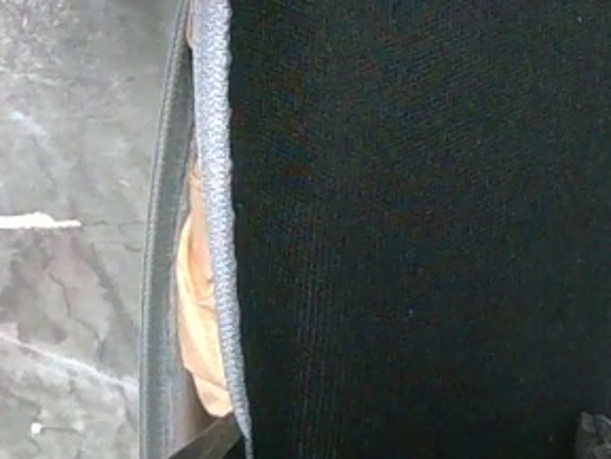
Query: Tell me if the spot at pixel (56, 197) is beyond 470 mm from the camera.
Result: No
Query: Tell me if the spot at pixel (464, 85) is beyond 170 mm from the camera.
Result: No
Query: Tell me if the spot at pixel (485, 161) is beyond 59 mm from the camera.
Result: Yes
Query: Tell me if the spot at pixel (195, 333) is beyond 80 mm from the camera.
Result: Yes
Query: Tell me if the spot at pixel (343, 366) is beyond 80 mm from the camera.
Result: Yes
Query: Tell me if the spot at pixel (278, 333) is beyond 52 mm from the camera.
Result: Yes
